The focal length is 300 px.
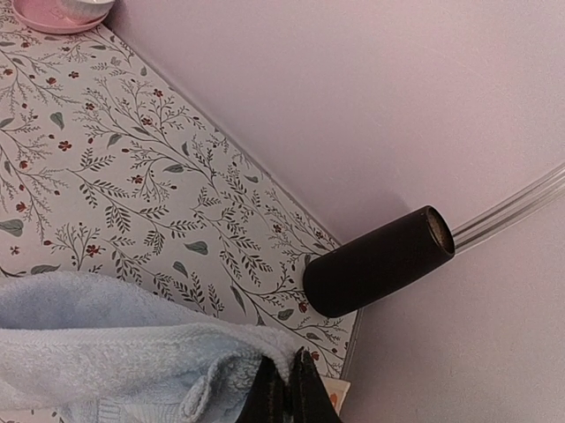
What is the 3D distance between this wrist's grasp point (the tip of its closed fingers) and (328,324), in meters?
0.369

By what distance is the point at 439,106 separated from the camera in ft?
1.215

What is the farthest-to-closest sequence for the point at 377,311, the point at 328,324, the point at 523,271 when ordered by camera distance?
the point at 377,311
the point at 328,324
the point at 523,271

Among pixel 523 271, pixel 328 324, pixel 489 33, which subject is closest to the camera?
pixel 489 33

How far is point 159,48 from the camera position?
45.7 cm

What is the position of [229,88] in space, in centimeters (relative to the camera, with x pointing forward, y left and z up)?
(46.6, 9.0, 20.0)

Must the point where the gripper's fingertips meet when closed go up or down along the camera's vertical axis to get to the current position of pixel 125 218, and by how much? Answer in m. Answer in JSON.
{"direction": "up", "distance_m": 0.042}

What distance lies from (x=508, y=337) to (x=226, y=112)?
54.5 centimetres

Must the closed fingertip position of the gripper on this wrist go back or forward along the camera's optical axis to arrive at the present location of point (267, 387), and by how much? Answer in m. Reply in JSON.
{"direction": "back", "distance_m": 0.024}

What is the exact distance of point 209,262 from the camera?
363 millimetres

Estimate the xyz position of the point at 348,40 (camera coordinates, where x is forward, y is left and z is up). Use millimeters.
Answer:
(363, -88, 232)

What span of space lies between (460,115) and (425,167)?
100mm

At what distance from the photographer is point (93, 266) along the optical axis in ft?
0.872

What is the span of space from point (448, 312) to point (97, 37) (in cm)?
74.7

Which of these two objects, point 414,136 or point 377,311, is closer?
point 414,136

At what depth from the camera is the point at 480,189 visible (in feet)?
1.358

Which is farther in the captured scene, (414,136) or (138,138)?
(414,136)

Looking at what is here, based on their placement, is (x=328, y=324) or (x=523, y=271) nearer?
(x=523, y=271)

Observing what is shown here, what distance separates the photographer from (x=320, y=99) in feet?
1.407

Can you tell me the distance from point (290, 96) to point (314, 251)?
25.4 centimetres

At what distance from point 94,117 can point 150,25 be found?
0.225m

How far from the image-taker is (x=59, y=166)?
0.284 meters

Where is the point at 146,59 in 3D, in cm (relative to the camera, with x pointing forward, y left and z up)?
(46.9, 25.5, 27.8)

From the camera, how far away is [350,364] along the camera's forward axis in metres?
0.416

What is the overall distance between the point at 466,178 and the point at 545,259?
0.584 ft

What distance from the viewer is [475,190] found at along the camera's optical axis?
1.375 feet

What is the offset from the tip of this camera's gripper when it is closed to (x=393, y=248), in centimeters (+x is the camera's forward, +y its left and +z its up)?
(24.8, -12.9, 0.6)
